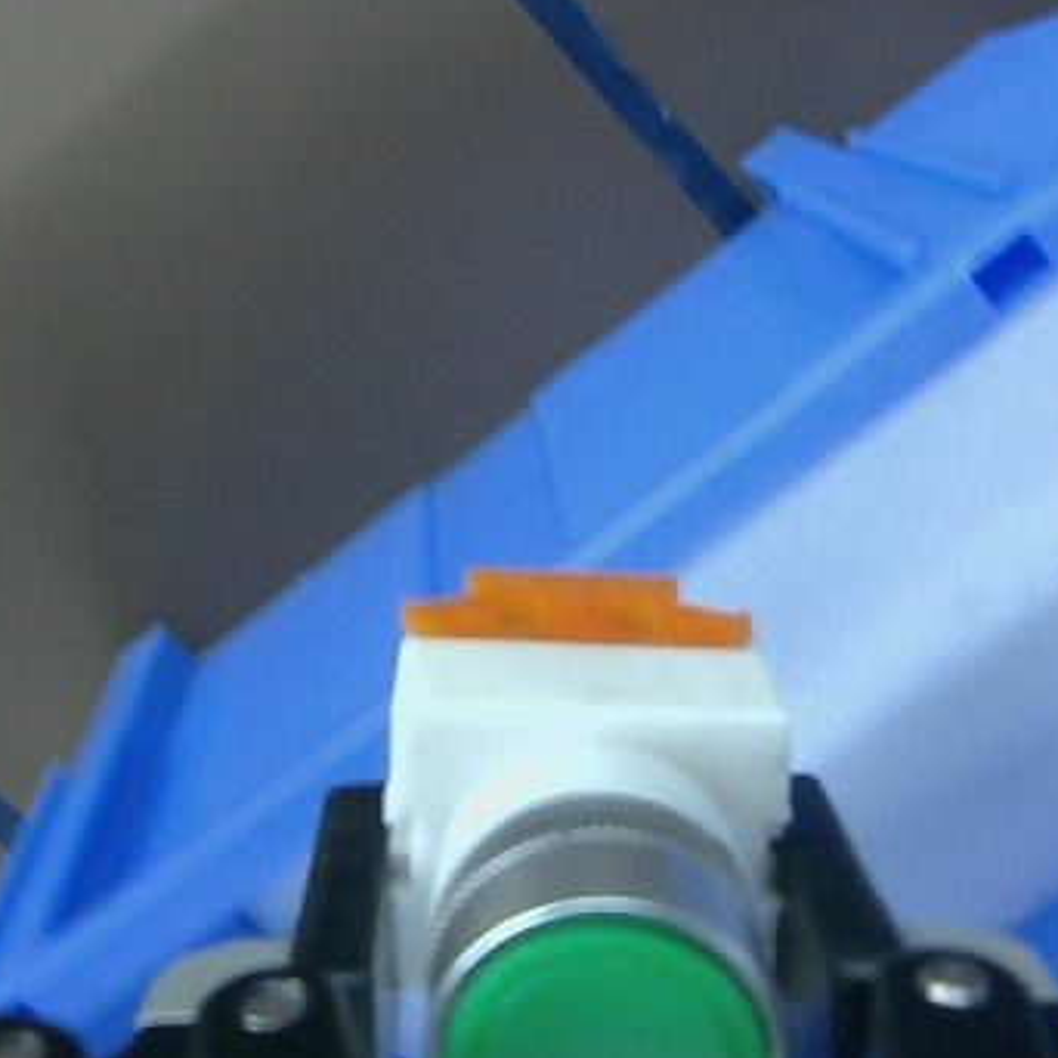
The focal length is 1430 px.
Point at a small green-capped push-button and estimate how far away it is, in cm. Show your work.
Pixel: (595, 997)
Opposite edges: (456, 996), (750, 996)
Size in pixels = 750 - 456 = 294 px
Real size ≈ 2.6 cm
Distance from the camera = focal length × real size / size in pixels = 1430 × 2.6 / 294 = 12.6 cm
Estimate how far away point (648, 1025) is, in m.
0.125
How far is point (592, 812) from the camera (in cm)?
13.8
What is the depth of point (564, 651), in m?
0.158
